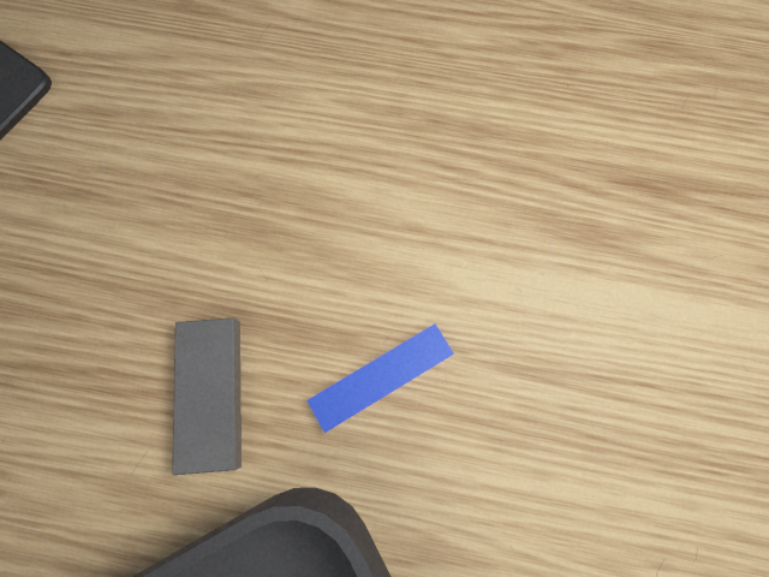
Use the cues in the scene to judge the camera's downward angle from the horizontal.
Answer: 77 deg.
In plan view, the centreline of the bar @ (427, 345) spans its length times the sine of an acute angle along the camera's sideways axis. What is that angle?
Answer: 59 deg.
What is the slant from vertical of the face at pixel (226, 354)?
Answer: 88 deg.
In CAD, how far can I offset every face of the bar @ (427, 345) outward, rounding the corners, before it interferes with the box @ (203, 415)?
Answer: 3.9 centimeters.
